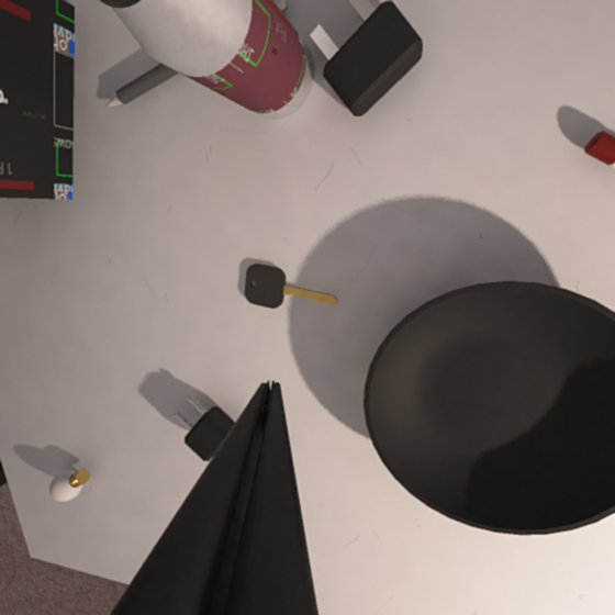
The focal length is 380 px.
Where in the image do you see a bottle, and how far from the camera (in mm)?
(226, 48), 131 mm

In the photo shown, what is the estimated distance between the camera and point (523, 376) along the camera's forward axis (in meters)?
0.20

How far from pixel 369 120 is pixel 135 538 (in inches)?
15.09

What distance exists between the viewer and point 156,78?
0.22 meters

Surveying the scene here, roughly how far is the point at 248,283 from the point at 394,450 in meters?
0.13

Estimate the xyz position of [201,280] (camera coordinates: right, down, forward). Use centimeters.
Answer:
(-7.0, -1.8, 25.1)

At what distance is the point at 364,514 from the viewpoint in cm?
25.5

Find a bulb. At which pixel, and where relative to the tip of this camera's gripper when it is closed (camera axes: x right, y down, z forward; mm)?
[68, 484], offset (-190, 122, 195)

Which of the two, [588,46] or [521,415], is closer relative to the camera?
[588,46]

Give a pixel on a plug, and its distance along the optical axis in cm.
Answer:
(370,55), 17.0 cm

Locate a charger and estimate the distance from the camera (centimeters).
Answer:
[205,429], 25.0 centimeters

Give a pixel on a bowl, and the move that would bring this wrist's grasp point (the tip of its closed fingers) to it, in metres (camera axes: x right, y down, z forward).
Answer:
(500, 406), offset (0.117, 0.026, 0.082)

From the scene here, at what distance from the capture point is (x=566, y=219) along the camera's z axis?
0.18 meters

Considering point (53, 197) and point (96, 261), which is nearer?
point (53, 197)

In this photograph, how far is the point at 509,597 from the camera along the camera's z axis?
23.7 cm

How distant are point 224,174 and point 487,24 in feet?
0.49

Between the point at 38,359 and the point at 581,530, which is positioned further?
the point at 38,359

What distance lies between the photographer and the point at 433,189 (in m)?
0.19

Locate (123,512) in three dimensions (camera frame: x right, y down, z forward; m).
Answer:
(-0.163, 0.181, 0.334)

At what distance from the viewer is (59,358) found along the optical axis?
312 millimetres

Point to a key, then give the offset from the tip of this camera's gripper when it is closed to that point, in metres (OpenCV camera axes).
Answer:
(276, 288), offset (-0.008, -0.040, 0.108)

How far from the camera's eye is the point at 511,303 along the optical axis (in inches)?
7.18

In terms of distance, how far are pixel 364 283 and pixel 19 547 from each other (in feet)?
7.45
